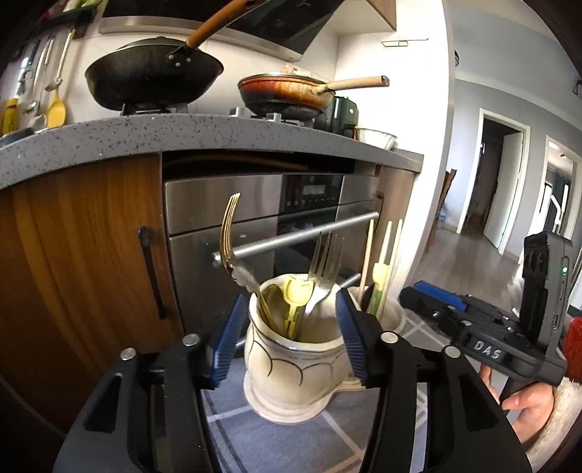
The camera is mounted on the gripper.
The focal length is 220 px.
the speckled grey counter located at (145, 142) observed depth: 182 millimeters
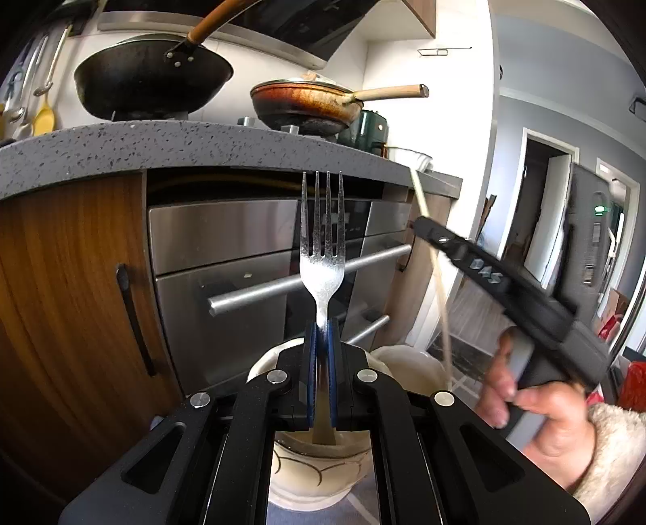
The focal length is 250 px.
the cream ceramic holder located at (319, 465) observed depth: 96 millimeters
